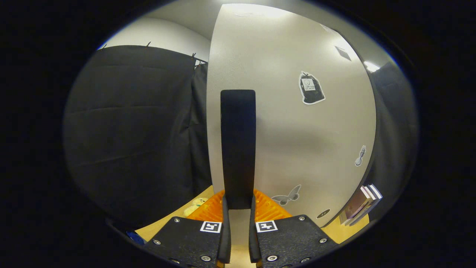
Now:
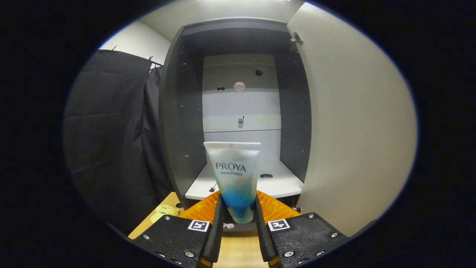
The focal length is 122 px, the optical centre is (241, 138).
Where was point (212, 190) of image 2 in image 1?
hidden
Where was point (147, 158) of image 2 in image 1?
[192, 149]
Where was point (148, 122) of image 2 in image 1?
[197, 117]
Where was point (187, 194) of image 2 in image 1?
hidden
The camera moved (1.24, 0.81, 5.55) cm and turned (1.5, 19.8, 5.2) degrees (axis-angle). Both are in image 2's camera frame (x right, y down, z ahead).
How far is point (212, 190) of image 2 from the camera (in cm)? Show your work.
In image 1: hidden, so can't triangulate
Depth ≈ 30.7 cm
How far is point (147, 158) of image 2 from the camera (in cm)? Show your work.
In image 1: (192, 149)
Lens distortion: too large to triangulate
Depth ≈ 71.2 cm
